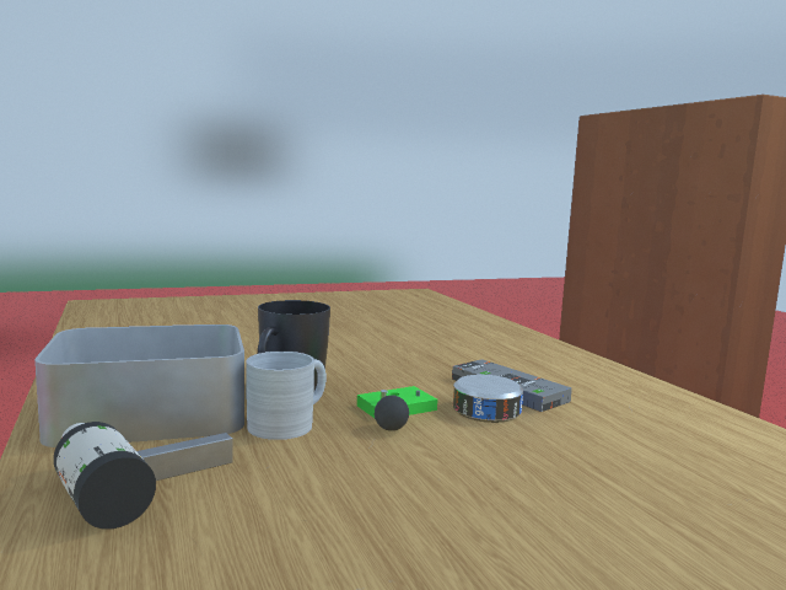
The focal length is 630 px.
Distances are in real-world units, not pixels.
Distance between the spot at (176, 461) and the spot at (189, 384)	10.0 cm
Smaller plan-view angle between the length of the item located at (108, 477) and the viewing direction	39°
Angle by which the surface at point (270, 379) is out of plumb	0°
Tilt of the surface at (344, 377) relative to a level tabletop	0°
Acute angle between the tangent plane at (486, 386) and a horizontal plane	0°
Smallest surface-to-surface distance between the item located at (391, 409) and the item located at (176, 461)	16.4 cm
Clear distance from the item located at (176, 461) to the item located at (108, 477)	0.7 cm
